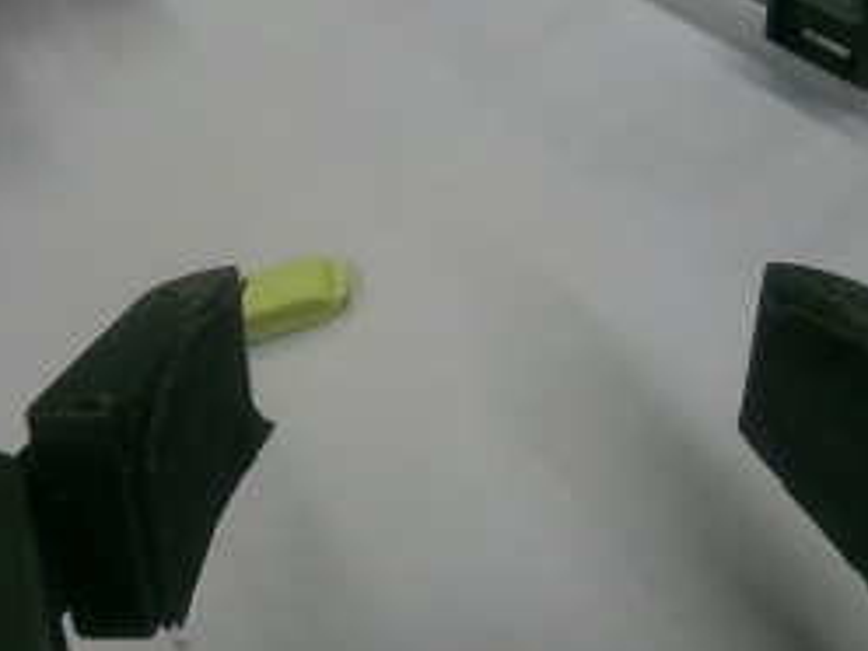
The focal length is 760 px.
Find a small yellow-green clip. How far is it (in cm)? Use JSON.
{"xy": [299, 288], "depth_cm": 17.4}
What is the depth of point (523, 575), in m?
0.136
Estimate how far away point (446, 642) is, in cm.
13.4
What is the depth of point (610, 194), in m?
0.171
